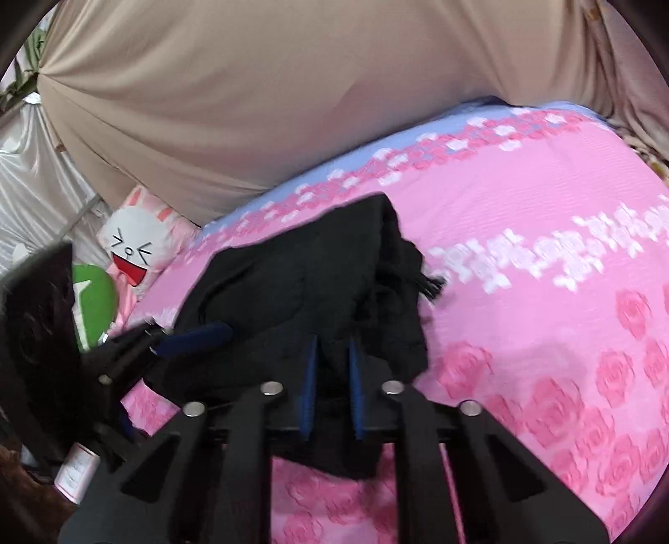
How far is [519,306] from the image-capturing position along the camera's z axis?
0.479ft

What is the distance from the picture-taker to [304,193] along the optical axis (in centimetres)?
52.5

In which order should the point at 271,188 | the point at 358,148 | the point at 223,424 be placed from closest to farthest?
the point at 223,424 < the point at 358,148 < the point at 271,188

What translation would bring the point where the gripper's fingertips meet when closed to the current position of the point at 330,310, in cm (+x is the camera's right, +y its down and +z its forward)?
(-0.3, -1.6, 0.9)

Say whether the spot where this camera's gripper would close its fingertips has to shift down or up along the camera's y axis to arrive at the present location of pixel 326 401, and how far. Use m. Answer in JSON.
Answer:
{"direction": "down", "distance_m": 0.029}

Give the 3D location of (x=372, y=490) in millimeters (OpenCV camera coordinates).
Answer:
(22, 128, 111)

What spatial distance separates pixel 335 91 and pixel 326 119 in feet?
0.222

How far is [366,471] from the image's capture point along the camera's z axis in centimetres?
11.1

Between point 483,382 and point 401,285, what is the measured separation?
0.271 feet

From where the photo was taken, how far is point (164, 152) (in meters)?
0.552

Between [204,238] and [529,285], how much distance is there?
0.836 metres

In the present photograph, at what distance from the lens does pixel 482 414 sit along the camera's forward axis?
0.062 m

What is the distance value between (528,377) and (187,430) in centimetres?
17.1

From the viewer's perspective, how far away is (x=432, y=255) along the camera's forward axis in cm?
22.2

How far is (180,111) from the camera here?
0.426 m

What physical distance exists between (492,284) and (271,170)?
1.880 ft

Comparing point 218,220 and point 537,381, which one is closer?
point 537,381

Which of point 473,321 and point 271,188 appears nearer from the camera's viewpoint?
point 473,321

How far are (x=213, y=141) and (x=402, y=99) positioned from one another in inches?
16.86

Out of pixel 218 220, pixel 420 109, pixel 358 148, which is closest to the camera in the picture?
pixel 420 109

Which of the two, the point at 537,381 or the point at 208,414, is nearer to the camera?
the point at 208,414

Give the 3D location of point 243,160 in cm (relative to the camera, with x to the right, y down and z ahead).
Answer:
(-22.2, -27.4, 56.3)

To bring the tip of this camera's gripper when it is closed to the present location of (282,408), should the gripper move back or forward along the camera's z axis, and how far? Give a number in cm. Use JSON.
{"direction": "back", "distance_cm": 5.6}

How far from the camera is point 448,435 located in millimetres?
64

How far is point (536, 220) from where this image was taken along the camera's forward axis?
0.179 m

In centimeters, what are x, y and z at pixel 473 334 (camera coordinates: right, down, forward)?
(9.4, 4.2, 15.4)

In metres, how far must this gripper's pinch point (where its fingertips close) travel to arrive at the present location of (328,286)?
0.036
